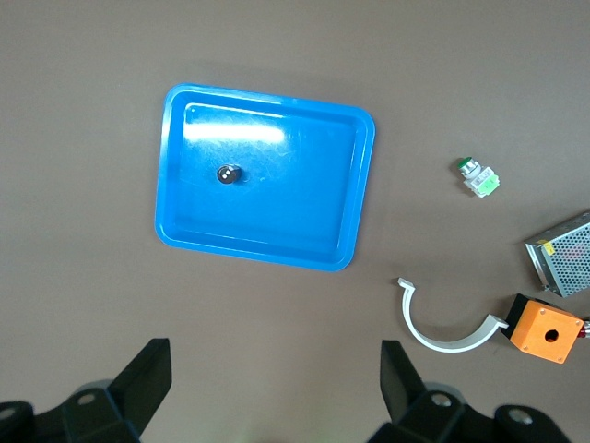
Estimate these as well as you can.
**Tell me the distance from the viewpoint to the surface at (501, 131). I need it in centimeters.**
56.8 cm

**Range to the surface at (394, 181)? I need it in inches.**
23.2 in

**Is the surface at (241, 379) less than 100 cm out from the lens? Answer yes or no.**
Yes

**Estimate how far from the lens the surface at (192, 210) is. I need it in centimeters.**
61.5 cm

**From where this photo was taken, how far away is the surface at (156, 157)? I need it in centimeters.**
60.3 cm

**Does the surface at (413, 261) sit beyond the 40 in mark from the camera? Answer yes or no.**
No

